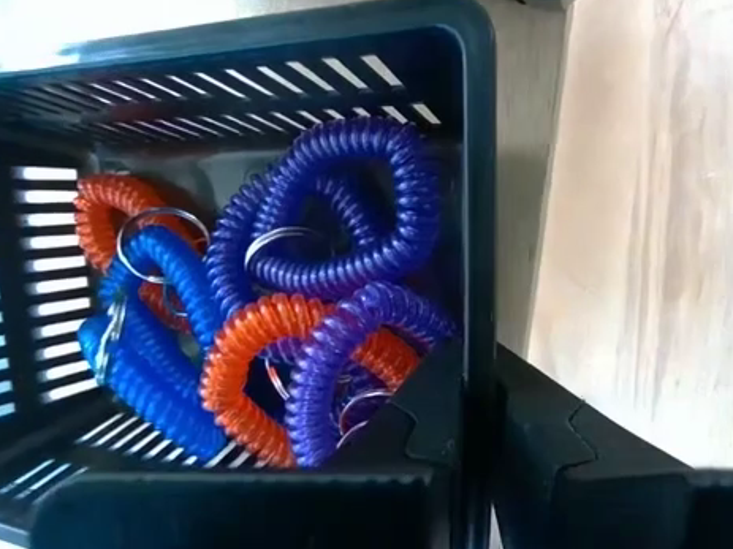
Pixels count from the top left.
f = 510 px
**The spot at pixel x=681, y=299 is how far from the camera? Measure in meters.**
0.233 m

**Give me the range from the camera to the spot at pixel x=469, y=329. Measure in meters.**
0.083 m

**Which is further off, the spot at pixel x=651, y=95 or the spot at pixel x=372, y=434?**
The spot at pixel x=651, y=95

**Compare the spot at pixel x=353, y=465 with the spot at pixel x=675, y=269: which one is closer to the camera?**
The spot at pixel x=353, y=465

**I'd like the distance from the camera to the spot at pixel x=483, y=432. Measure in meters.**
0.085 m

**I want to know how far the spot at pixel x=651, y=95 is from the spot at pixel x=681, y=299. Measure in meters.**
0.099 m

